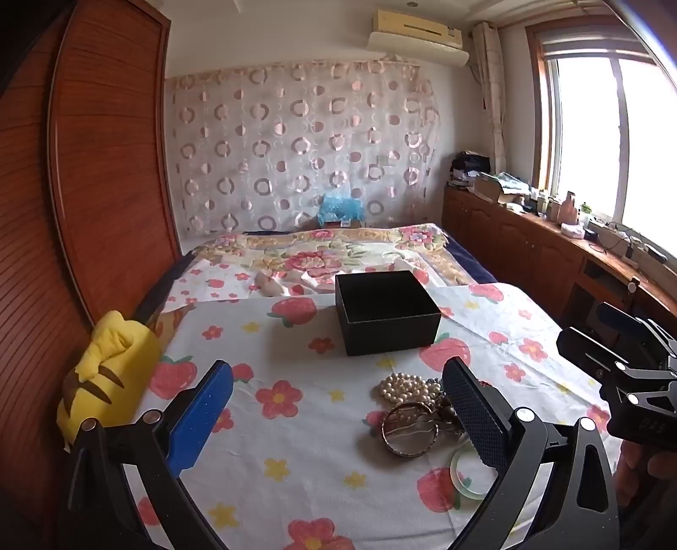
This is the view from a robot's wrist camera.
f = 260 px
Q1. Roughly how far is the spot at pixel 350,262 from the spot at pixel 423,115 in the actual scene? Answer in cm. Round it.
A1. 161 cm

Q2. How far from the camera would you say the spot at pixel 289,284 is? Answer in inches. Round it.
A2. 40 in

